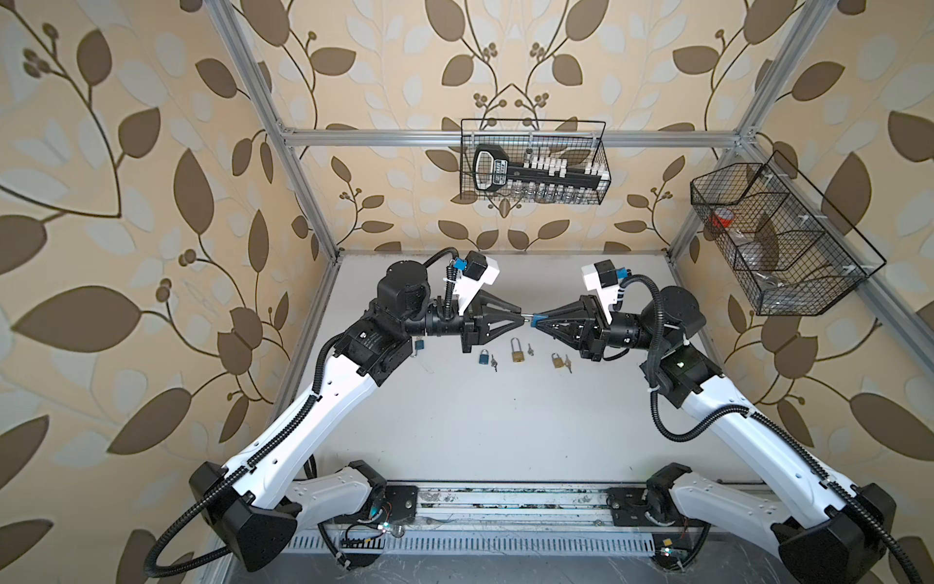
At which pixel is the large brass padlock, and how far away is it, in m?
(518, 355), 0.972 m
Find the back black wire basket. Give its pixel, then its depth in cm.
(525, 161), 83.2 cm
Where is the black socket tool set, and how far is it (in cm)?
(538, 177), 84.7 cm
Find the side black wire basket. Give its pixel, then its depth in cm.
(768, 226), 81.8 cm
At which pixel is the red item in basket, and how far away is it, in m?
(723, 217), 0.893 m
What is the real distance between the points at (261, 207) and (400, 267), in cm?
61.0
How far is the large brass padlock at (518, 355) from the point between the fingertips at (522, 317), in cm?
41.4
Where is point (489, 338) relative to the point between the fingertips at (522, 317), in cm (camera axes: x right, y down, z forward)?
-5.5, 3.1, -1.9
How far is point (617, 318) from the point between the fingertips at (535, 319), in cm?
12.7
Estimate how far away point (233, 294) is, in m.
0.795
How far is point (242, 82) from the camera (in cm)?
82.2
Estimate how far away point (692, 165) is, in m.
1.011
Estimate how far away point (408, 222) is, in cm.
117.5
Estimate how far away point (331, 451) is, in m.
0.829
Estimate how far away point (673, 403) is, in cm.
53.5
